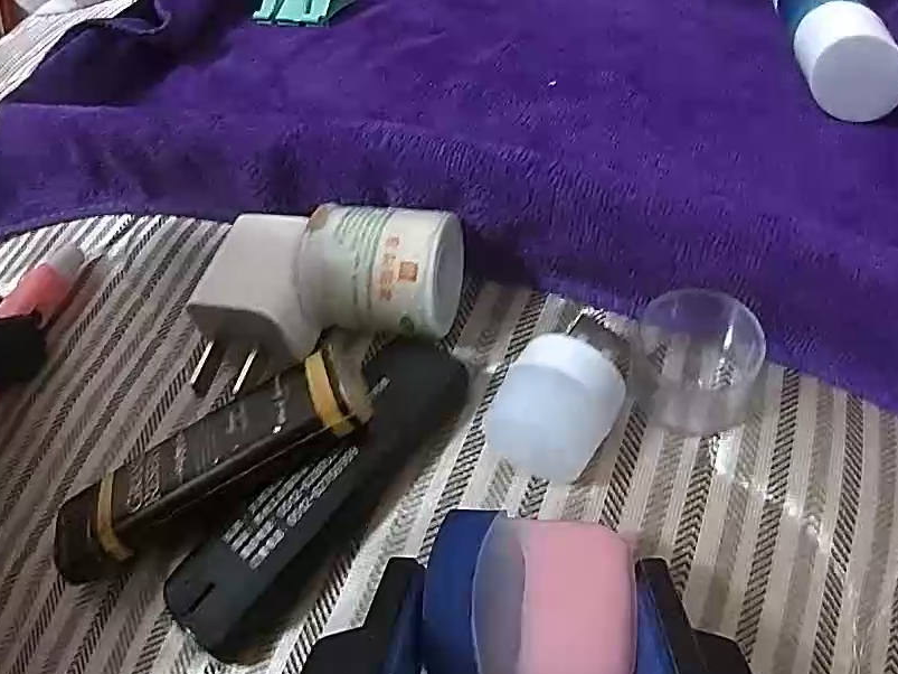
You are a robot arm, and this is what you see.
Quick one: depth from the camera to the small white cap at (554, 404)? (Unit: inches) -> 5.1 in
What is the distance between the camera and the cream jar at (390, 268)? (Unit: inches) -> 5.6 in
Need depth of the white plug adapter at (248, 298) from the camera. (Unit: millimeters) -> 141 mm
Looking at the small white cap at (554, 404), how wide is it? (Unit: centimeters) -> 2.3 cm
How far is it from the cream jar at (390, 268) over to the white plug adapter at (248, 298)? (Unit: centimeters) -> 3.3 cm
